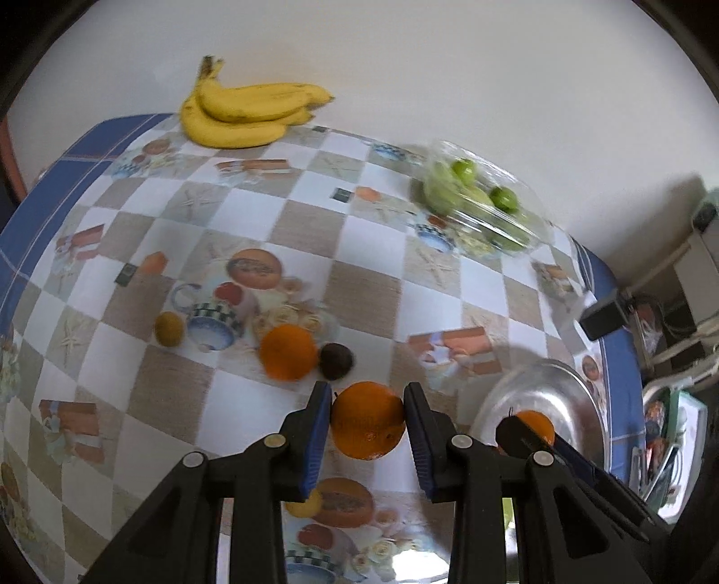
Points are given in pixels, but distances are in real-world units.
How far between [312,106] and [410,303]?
0.335 metres

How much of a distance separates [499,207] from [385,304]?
0.833ft

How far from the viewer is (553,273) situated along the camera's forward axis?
34.9 centimetres

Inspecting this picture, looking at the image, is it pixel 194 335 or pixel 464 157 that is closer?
pixel 194 335

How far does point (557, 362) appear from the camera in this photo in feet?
0.759

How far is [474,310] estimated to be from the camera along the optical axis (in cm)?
27.0

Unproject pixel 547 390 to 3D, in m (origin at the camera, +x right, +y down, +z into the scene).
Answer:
(0.197, 0.080, 0.244)

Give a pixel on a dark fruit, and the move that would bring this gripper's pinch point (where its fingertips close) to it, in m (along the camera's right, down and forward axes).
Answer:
(335, 360), offset (-0.020, -0.004, 0.063)

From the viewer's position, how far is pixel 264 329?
206mm

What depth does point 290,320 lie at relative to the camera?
215 mm

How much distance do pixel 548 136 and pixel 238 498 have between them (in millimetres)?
516

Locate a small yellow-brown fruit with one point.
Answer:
(169,329)

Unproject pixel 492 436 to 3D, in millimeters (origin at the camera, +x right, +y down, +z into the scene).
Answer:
(115, 108, 213)

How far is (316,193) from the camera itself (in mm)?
281

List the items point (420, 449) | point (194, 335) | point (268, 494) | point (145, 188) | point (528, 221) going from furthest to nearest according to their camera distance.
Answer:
point (528, 221) → point (145, 188) → point (194, 335) → point (420, 449) → point (268, 494)

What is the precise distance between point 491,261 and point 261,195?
0.278 m

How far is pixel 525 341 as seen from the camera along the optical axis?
0.902 ft

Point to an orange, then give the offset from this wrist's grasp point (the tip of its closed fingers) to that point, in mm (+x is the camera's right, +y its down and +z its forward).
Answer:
[367, 420], offset (2, 8, -22)

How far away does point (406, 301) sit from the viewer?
25.0 centimetres
